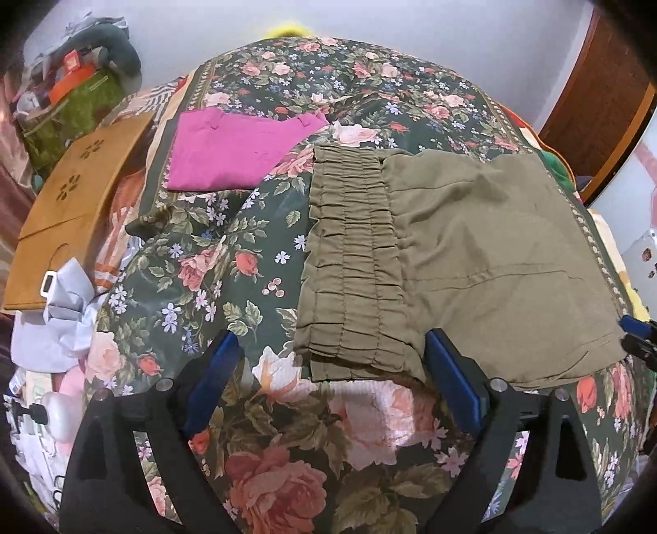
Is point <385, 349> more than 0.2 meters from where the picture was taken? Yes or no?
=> no
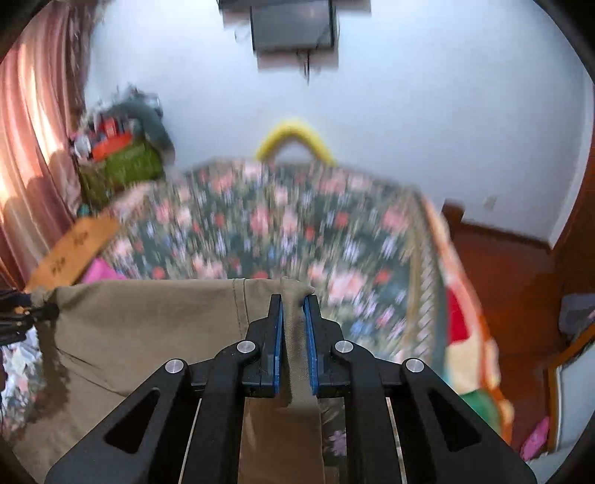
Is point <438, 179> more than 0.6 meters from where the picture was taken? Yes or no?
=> yes
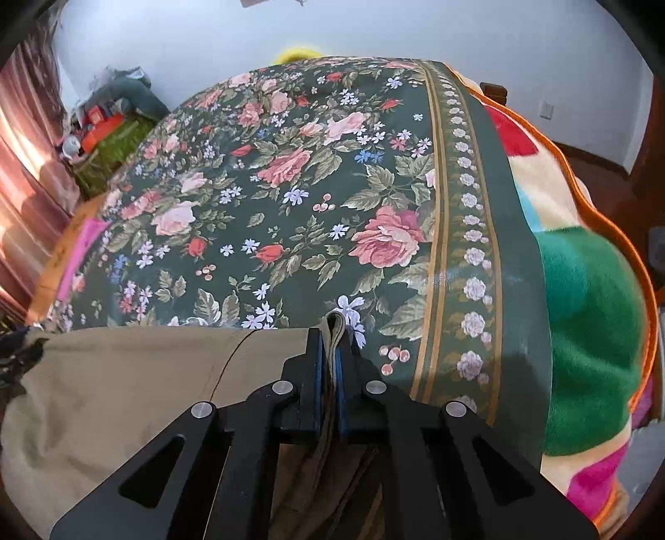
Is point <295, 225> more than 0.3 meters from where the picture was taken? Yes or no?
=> no
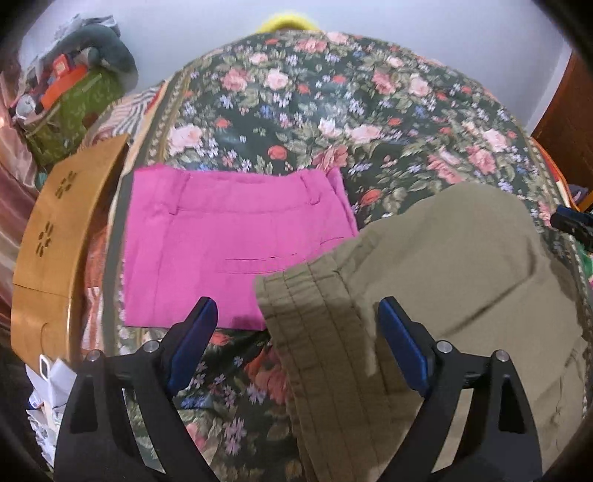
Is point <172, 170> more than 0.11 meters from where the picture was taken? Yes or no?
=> yes
